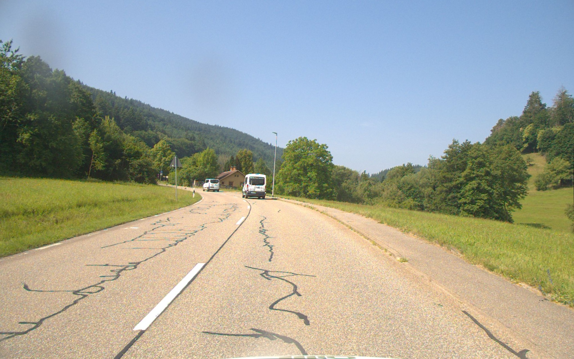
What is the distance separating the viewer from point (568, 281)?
706 cm

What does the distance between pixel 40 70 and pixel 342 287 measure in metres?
65.1

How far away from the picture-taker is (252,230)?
49.7 feet

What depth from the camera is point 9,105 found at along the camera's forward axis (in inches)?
2419

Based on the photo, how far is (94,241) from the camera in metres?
11.7

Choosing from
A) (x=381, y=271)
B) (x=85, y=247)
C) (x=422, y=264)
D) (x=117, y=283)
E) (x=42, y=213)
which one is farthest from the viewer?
(x=42, y=213)

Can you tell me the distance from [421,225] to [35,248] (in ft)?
34.4

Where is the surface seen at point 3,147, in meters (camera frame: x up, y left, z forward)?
(3.40, 34.92, 58.51)

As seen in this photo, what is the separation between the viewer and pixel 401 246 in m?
11.0

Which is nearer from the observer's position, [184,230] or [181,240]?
[181,240]

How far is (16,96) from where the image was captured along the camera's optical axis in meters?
58.4

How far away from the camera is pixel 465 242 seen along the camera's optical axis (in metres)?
11.0

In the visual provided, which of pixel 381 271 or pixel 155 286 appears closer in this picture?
pixel 155 286

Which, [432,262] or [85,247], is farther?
[85,247]

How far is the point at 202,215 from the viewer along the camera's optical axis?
21.6 meters

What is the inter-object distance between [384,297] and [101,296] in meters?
3.72

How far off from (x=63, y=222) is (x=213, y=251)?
6890 millimetres

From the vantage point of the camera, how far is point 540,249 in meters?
11.0

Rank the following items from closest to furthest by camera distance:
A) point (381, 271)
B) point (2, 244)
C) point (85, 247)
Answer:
point (381, 271), point (2, 244), point (85, 247)

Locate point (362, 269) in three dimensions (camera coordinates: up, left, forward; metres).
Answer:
(-1.55, -1.24, 8.50)

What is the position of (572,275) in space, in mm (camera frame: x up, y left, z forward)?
(-1521, -4517, 7763)

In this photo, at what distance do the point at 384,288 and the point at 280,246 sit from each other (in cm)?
463

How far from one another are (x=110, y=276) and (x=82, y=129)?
73234 mm
